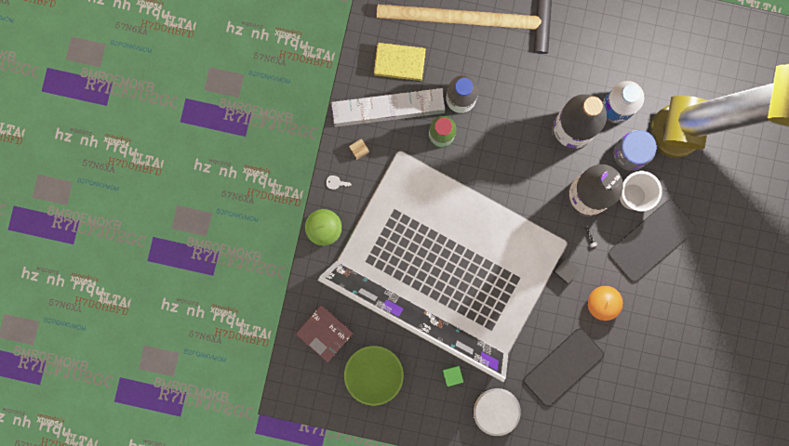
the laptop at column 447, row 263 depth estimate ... 2.75 meters
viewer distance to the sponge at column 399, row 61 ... 2.76 meters
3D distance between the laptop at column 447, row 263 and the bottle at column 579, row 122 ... 0.38 meters
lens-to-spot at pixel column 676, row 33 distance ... 2.79 meters
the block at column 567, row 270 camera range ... 2.73 meters
